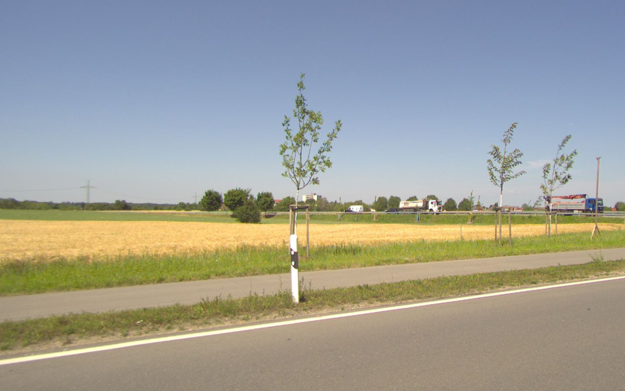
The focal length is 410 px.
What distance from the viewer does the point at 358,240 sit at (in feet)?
64.1

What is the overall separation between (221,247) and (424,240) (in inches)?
377

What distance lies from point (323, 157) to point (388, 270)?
496cm

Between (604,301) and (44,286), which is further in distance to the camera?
(44,286)

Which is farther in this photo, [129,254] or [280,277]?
[129,254]

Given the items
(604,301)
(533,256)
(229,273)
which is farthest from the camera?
(533,256)

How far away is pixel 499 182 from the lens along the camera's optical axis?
18585 millimetres

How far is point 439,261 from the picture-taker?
12.5m

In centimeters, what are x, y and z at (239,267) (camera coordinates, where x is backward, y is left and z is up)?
(-1149, 197, -189)

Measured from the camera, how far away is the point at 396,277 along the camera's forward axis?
868cm

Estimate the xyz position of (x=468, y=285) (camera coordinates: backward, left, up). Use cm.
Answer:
(-723, -282, -156)

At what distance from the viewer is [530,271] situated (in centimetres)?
906

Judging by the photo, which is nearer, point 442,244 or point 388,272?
point 388,272

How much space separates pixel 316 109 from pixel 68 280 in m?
8.70

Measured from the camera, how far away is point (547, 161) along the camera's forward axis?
2621 cm

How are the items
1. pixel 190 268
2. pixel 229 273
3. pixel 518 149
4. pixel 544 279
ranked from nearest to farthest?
1. pixel 544 279
2. pixel 229 273
3. pixel 190 268
4. pixel 518 149

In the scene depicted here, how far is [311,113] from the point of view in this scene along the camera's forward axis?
46.7ft

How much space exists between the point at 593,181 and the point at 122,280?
23421 millimetres

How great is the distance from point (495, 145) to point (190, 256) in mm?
14047

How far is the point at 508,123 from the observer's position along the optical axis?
1861 cm

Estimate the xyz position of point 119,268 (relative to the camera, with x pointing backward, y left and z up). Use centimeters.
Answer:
(-1130, 500, -183)

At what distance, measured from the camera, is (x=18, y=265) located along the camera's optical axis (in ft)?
40.4

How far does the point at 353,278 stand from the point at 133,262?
20.2 feet
